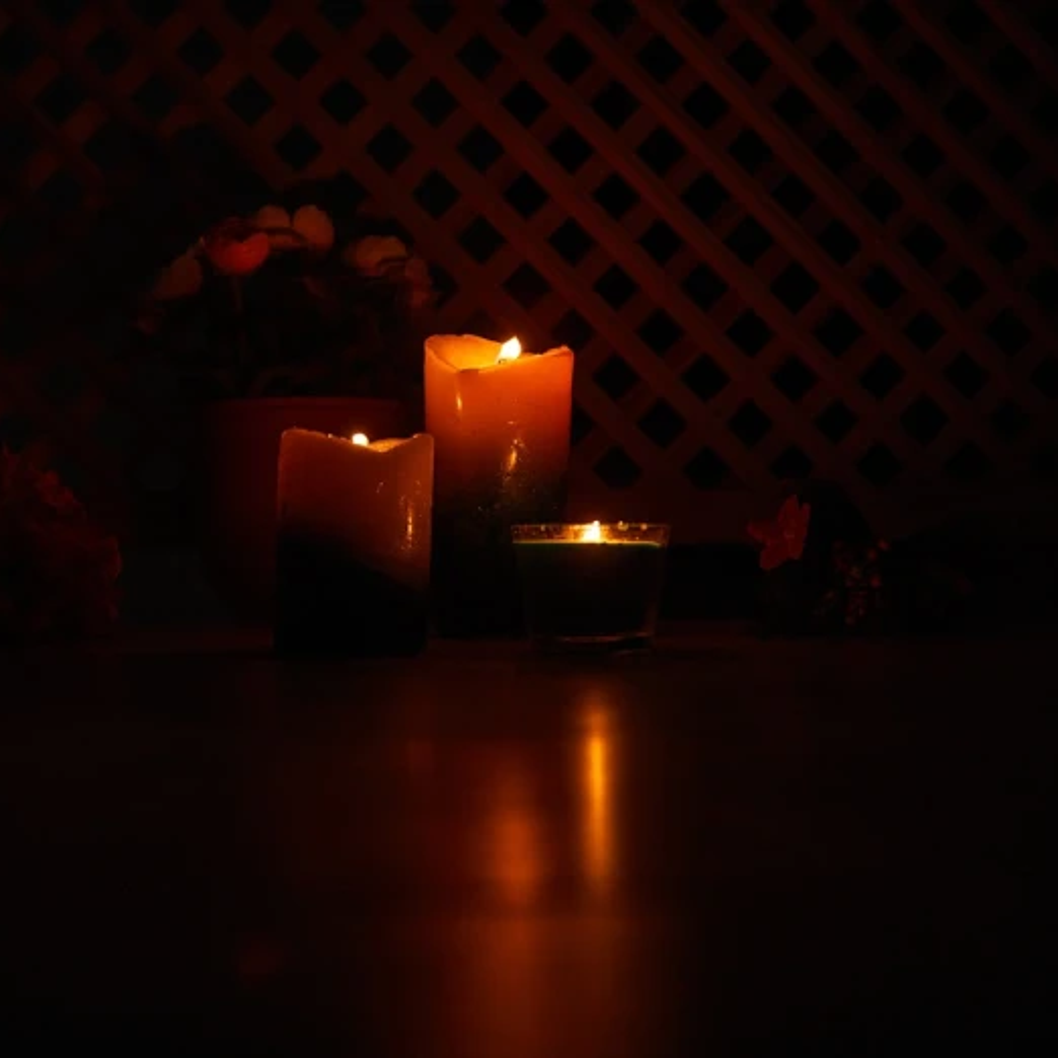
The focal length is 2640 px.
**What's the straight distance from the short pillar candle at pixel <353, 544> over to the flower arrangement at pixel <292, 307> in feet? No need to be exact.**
1 foot

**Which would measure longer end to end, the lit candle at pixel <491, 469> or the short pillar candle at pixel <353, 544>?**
the lit candle

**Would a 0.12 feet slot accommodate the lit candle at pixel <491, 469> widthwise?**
no

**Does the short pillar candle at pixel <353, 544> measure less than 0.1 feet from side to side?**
no

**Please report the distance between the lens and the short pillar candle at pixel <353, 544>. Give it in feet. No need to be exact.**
4 feet

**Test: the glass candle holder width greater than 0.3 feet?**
no

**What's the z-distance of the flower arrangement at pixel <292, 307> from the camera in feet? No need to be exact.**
5 feet

